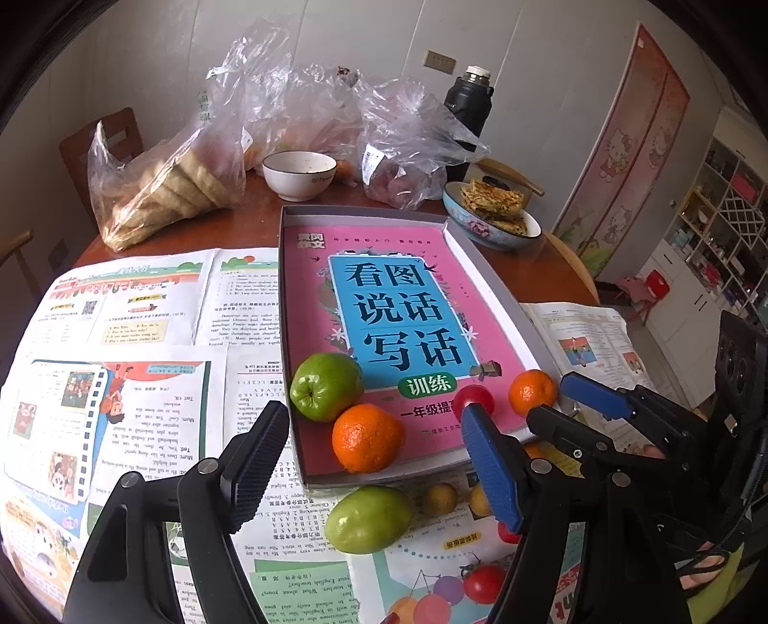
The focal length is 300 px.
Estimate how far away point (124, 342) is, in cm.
19.7
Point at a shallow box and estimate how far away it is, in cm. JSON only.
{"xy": [499, 283], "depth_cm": 30.5}
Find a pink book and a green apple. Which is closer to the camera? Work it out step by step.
Pink book: pixel (399, 331), depth ≈ 26.2 cm
Green apple: pixel (327, 387), depth ≈ 16.3 cm
Depths: 16.3 < 26.2
Answer: green apple
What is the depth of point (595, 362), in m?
0.316
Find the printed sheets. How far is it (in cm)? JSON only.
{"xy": [144, 384], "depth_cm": 18.0}
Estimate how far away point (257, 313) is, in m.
0.256
